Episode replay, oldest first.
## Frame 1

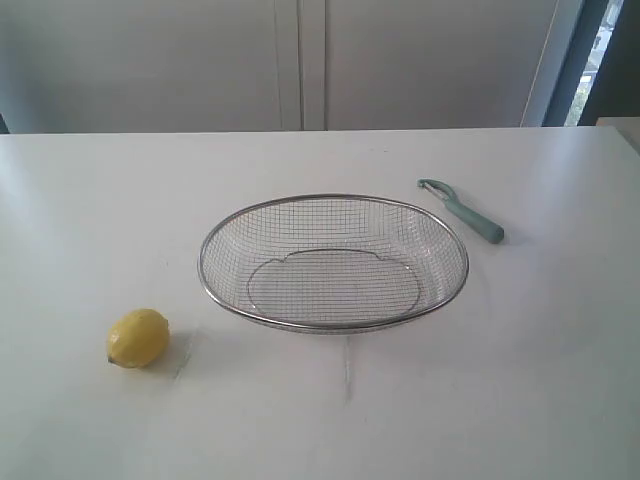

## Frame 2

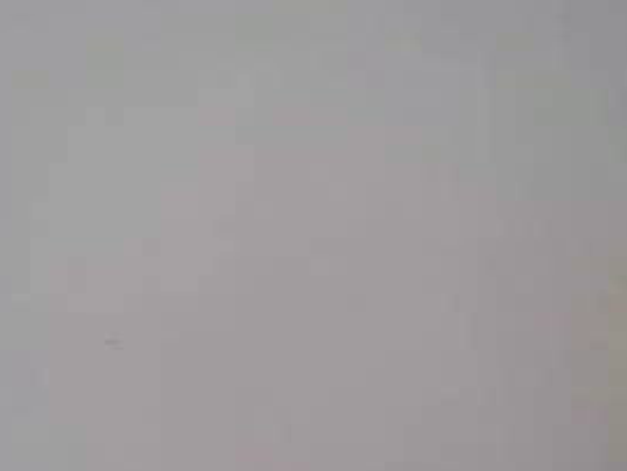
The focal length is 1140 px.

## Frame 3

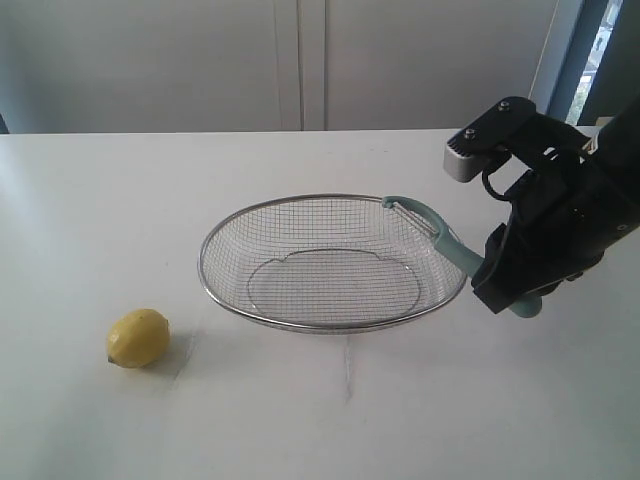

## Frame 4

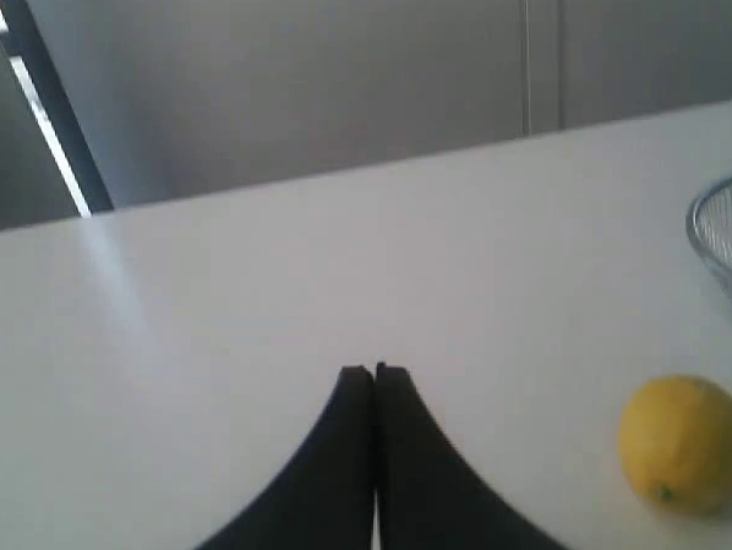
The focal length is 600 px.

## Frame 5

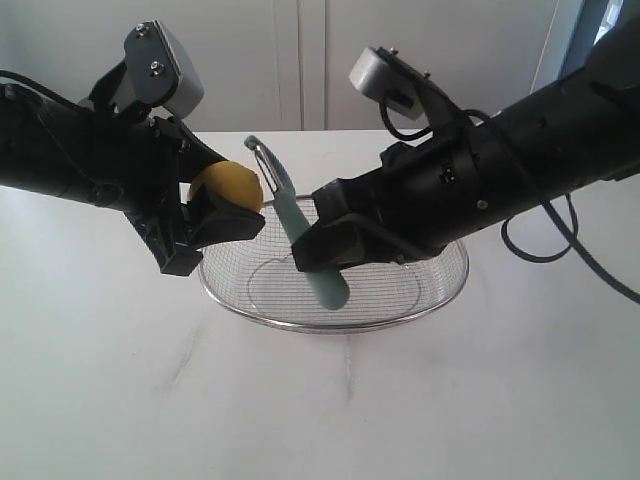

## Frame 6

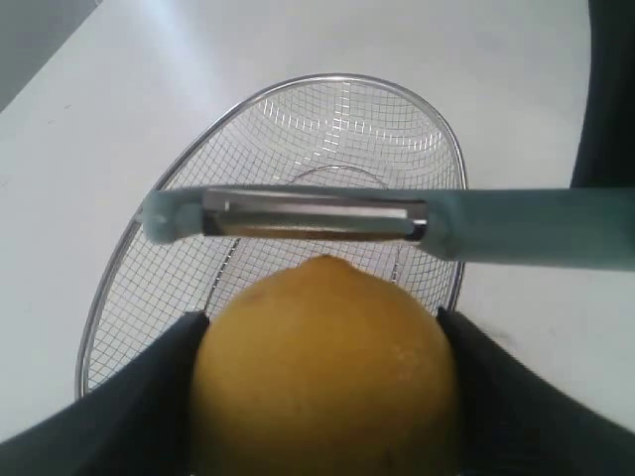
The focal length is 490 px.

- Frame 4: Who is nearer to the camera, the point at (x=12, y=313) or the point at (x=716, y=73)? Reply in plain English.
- Closer: the point at (x=12, y=313)
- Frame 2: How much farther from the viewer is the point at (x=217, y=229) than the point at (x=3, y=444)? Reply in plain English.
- The point at (x=217, y=229) is farther by 0.058m.
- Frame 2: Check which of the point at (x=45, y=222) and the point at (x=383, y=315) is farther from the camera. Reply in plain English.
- The point at (x=45, y=222) sits farther back.
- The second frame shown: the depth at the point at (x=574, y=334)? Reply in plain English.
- Around 0.305m.
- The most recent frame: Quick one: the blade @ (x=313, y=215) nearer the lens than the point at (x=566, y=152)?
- yep
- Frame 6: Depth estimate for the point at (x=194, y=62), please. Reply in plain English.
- Close to 0.508m.
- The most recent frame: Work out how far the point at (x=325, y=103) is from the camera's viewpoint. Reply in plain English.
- Approximately 0.378m.
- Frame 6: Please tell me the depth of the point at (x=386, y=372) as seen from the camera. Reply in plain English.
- Its depth is about 0.083m.
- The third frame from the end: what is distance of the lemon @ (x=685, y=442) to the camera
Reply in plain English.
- It's roughly 0.265m from the lens.
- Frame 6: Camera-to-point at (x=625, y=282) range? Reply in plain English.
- Somewhere near 0.319m.
